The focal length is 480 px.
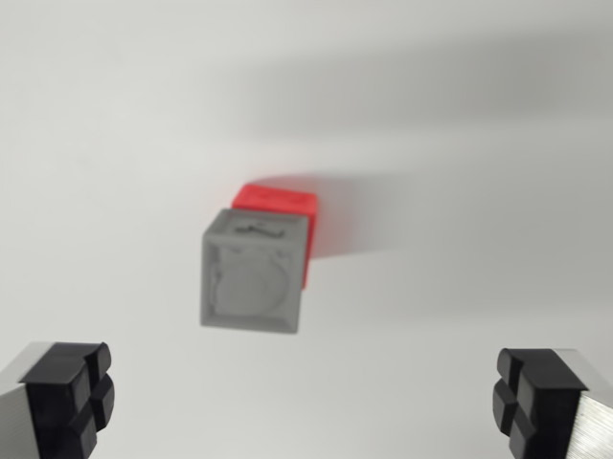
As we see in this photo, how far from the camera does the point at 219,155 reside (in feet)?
1.14

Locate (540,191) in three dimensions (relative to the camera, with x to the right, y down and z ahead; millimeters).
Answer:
(163, -28, 351)

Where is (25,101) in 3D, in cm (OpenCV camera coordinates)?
(-20.0, -9.0, 33.8)

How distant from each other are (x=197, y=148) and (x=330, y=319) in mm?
167

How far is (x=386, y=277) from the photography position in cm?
37.4

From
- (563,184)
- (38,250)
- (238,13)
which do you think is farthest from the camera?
(38,250)

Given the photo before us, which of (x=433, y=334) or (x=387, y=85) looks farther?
(x=433, y=334)

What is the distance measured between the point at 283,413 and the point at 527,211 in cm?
25.5

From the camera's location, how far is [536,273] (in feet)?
1.21

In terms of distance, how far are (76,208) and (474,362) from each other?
1.089 ft

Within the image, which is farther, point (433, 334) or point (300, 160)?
point (433, 334)

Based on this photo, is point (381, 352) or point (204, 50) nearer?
point (204, 50)

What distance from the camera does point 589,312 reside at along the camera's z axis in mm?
379

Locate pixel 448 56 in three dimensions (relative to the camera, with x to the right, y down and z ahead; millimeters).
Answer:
(90, -116, 325)

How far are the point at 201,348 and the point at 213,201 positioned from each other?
0.410 feet

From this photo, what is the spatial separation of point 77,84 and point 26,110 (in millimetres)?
42

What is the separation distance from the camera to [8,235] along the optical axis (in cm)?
36.8

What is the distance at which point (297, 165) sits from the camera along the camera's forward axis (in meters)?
0.35

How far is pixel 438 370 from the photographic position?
398 millimetres

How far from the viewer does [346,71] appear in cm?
32.9

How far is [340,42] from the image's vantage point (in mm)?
323

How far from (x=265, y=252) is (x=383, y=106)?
144 millimetres

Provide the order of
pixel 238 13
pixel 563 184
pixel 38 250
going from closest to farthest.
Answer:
1. pixel 238 13
2. pixel 563 184
3. pixel 38 250
